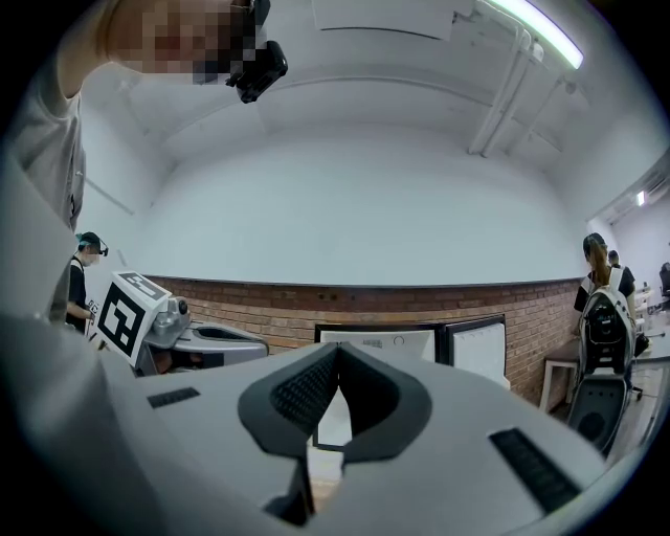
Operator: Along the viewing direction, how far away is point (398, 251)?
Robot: 85.9 centimeters.
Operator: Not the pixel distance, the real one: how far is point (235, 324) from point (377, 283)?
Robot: 96.1 centimeters.
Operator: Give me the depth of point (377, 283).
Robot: 81.8 centimeters.
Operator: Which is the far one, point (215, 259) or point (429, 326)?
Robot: Point (215, 259).
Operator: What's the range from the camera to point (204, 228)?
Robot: 103.5 centimeters.
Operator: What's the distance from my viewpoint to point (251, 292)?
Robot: 98.5 centimeters.
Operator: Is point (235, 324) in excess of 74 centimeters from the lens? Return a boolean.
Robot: True
